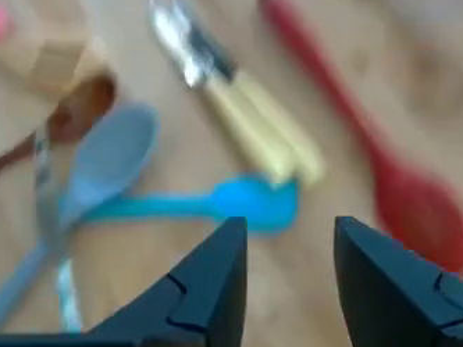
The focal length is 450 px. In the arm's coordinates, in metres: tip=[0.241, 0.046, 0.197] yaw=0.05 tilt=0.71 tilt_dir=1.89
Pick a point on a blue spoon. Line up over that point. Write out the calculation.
Blue spoon: pixel (245, 196)
Where the gripper would land: (344, 285)
Gap right in the picture ≈ -0.068 m
Gap up in the picture ≈ 0.064 m
Picture right, in the arm's axes = (cos(yaw), sin(yaw)) = (cos(0.05), sin(0.05)) = (0.999, 0.050)
Picture up, in the arm's axes = (-sin(yaw), cos(yaw)) = (-0.050, 0.999)
Move = gap right × picture right + gap up × picture up = -0.068 × (0.999, 0.050) + 0.064 × (-0.050, 0.999) = (-0.071, 0.061) m
New position = tip + move = (0.241, 0.046) + (-0.071, 0.061) = (0.170, 0.107) m
Distance to move = √((-0.071)² + 0.061²) = 0.094 m
Lined up to begin with (within 0.02 m)? 0.094 ≥ 0.02, so no
